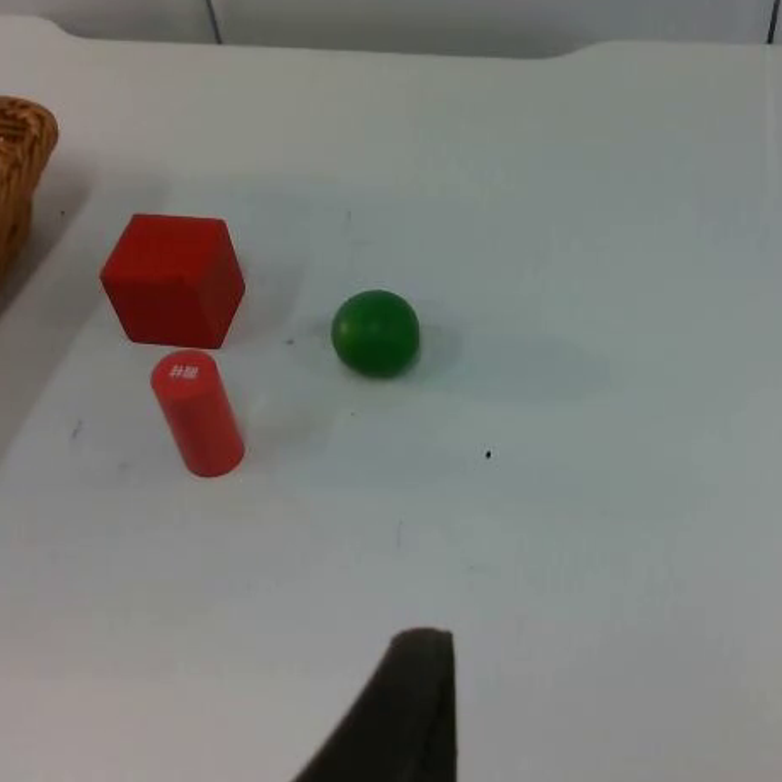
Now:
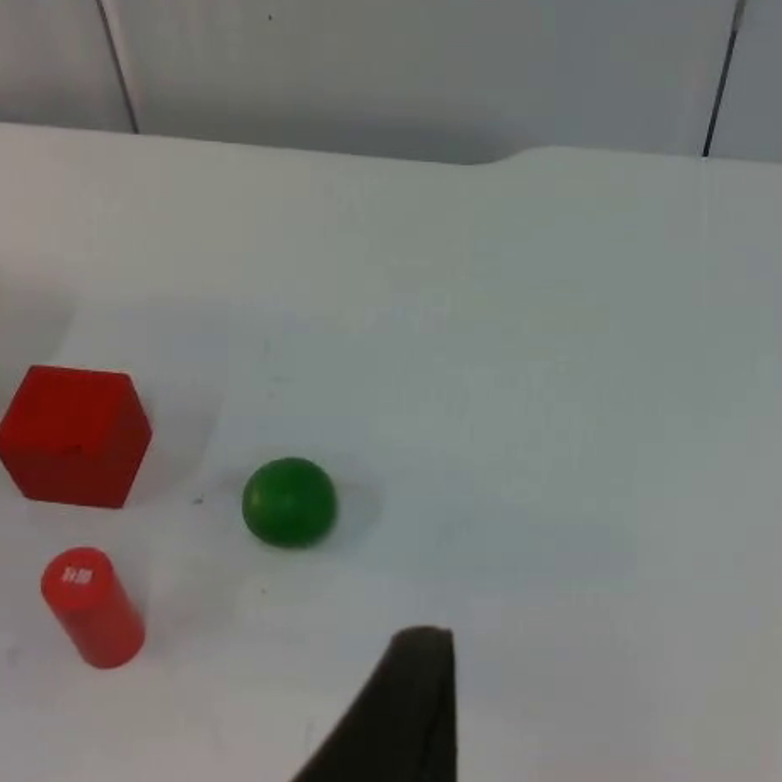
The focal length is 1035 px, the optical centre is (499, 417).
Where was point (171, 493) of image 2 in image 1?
[263, 336]
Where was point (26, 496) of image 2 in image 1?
[130, 339]
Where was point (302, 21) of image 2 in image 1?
out of view
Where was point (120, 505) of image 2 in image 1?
[218, 346]
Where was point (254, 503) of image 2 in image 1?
[342, 331]
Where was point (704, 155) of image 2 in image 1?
[767, 43]
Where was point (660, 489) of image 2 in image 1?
[731, 327]
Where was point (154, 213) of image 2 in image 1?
[240, 107]
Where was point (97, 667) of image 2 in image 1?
[200, 475]
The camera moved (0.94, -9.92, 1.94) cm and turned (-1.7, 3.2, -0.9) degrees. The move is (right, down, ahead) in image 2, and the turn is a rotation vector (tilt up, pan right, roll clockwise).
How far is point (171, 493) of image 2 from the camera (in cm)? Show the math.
In image 1: (263, 336)
Lens distortion: small
Without the rotation = (263, 336) rotated by (1.7, -3.2, 0.9) degrees = (202, 299)
Parallax in y = 299 - 493 = -194 px
Pixels from centre = 299 - 417 = -118 px
Depth = (focal length × move down - pixels from centre × move ahead) / parallax = (1035 × (-9.92) - (-118) × 1.94) / (-194) = (-10267.2 - (-228.92)) / (-194) = -10038.28 / (-194) = 51.7 cm
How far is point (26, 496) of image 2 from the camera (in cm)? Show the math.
In image 1: (130, 339)
Lens distortion: small
Without the rotation = (130, 339) rotated by (1.7, -3.2, 0.9) degrees = (64, 300)
Parallax in y = 300 - 496 = -196 px
Pixels from centre = 300 - 417 = -117 px
Depth = (focal length × move down - pixels from centre × move ahead) / parallax = (1035 × (-9.92) - (-117) × 1.94) / (-196) = (-10267.2 - (-226.98)) / (-196) = -10040.22 / (-196) = 51.2 cm
